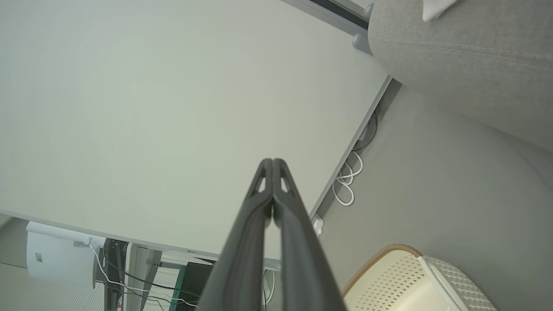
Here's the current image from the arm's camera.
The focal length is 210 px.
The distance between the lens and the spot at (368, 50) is 617 mm.
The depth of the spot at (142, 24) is 524 mm.
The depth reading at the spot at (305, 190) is 819 mm.
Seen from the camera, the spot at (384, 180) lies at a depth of 667 mm.
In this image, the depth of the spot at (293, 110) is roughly 677 mm.
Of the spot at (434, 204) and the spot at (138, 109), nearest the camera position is the spot at (434, 204).
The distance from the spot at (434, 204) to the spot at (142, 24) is 850 mm.
